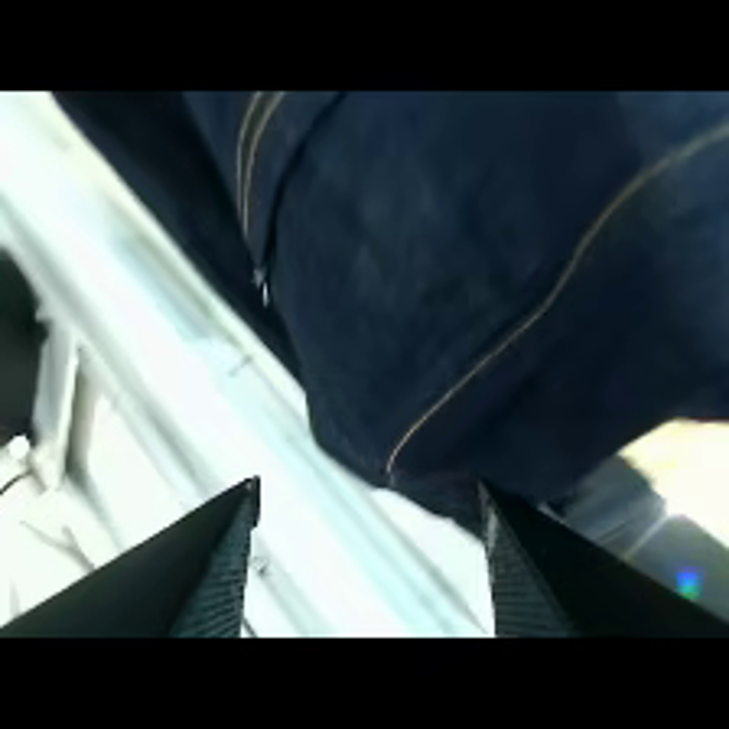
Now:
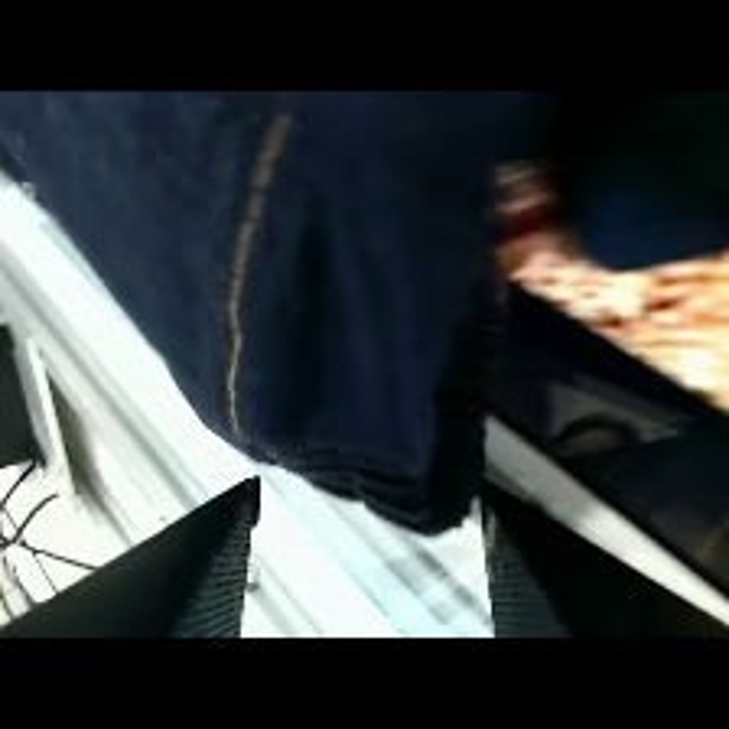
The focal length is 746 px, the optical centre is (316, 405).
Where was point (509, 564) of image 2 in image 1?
on the gripper
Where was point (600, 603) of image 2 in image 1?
on the gripper
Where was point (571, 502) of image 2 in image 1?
hidden
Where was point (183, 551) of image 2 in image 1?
on the gripper
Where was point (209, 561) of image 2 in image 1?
on the gripper
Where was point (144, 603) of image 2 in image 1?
on the gripper
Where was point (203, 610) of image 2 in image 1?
on the gripper
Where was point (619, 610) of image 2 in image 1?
on the gripper
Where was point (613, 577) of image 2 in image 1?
on the gripper
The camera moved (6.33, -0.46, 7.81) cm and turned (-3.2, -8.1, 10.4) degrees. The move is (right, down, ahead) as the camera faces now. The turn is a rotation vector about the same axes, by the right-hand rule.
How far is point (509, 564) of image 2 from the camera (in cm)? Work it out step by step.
Match in image 1: it moves with the camera, so can't triangulate
Depth by eye ≈ 15.0 cm
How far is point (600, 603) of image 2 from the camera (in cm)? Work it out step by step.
Match in image 1: it moves with the camera, so can't triangulate
Depth by eye ≈ 11.9 cm
